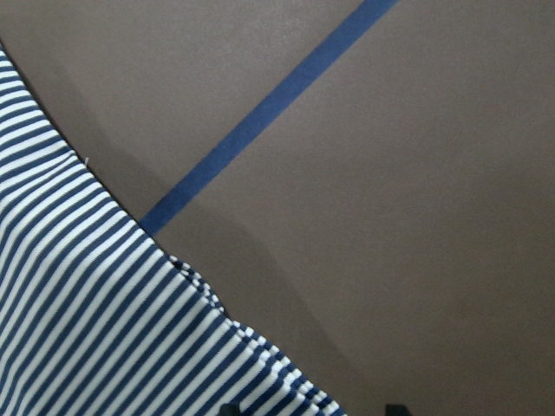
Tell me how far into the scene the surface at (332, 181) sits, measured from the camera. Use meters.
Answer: ~0.163 meters
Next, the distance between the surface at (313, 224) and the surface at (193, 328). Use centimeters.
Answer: ~6.1 centimeters
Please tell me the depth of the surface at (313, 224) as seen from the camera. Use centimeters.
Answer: ~16.4 centimeters
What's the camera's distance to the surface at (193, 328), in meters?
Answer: ~0.148 meters
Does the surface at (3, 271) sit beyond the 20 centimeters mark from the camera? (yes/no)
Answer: no
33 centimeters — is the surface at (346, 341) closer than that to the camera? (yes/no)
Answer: yes
